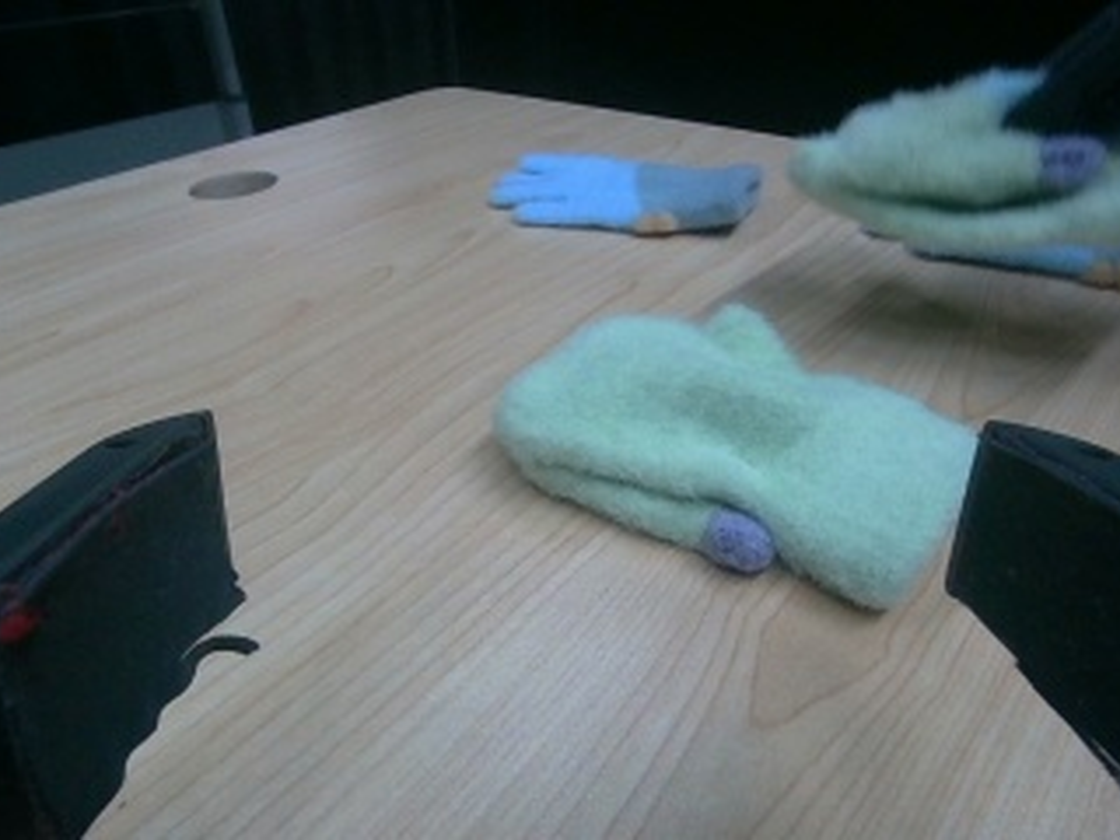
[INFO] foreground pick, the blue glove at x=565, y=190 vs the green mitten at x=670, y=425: green mitten
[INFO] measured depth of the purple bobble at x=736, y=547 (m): 0.17
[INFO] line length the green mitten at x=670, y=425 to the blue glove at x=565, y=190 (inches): 9
